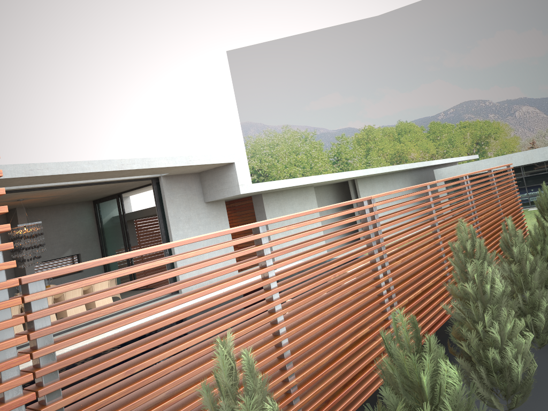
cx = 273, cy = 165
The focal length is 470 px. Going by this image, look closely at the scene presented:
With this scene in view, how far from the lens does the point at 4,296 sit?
2.15 metres

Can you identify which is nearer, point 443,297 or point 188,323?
point 188,323

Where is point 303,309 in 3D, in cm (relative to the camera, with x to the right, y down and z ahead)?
(24, 117, 385)

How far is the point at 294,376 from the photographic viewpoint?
11.7 ft

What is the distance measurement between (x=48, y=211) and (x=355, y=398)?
13.8m

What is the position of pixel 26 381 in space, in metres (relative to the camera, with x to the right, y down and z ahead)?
(-1.11, 0.97, 2.12)

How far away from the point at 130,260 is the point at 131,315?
45.3 ft

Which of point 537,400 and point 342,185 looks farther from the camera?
point 342,185

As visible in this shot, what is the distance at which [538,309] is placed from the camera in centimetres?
604

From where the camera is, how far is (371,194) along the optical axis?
22775mm

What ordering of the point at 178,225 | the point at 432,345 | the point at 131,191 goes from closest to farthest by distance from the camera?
the point at 432,345
the point at 178,225
the point at 131,191

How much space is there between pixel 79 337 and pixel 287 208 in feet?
49.5

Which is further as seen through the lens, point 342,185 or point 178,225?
point 342,185

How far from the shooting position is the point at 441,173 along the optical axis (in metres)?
25.5

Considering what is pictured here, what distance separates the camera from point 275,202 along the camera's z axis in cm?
1689

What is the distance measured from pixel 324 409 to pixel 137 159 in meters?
8.20

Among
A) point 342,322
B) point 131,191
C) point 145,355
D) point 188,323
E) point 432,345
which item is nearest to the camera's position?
point 145,355

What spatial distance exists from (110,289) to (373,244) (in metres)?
3.10

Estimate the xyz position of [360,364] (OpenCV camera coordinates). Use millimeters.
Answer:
(783, 1801, 4282)

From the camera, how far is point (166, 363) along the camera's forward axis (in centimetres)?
278

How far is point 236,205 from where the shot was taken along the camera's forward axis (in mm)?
17507

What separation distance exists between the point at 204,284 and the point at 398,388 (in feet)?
35.5

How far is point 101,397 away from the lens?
2406mm
